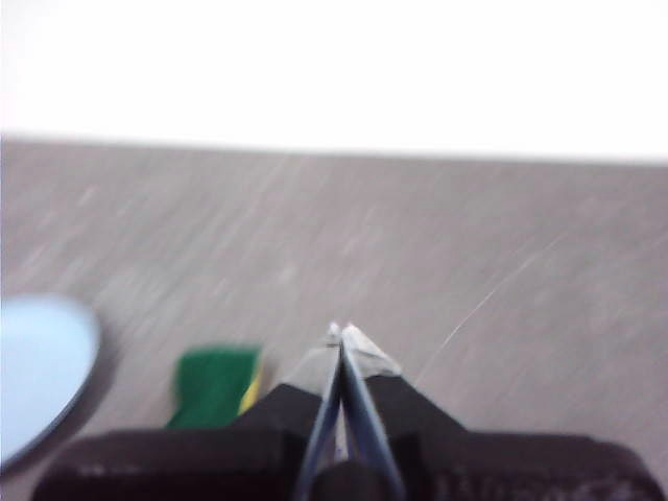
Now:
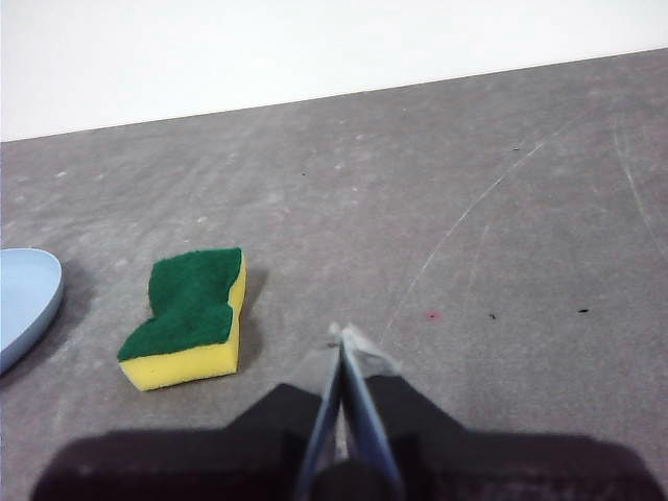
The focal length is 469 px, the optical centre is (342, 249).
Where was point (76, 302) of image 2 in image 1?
[105, 364]
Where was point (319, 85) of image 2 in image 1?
[339, 138]
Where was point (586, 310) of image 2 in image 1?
hidden
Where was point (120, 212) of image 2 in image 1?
[144, 260]
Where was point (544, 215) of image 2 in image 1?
[529, 342]
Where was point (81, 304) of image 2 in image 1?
[110, 368]
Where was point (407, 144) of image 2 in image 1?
[416, 228]
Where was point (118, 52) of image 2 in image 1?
[150, 80]
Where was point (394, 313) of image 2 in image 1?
hidden
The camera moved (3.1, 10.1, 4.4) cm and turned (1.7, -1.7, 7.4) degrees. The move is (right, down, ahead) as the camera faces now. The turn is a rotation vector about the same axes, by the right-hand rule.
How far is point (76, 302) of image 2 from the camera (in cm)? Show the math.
In image 1: (105, 364)
Lens distortion: small
With the camera's turn undone = (105, 364) rotated by (-1.7, 1.7, -7.4) degrees = (138, 406)
Disparity in y = 406 - 302 = 104 px
Pixels from centre = 406 - 249 = 157 px
Depth = (focal length · move down - pixels from centre · move ahead) / disparity = (469 · 10.1 - 157 · 4.4) / 104 = (4736.9 - 690.8) / 104 = 4046.1 / 104 = 38.9 cm
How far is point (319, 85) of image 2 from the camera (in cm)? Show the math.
In image 1: (339, 138)
Lens distortion: small
With the camera's turn undone = (339, 138) rotated by (-1.7, 1.7, -7.4) degrees = (340, 153)
Disparity in y = 153 - 85 = 68 px
Pixels from centre = 153 - 249 = -96 px
Depth = (focal length · move down - pixels from centre · move ahead) / disparity = (469 · 10.1 - (-96) · 4.4) / 68 = (4736.9 - (-422.4)) / 68 = 5159.3 / 68 = 75.9 cm
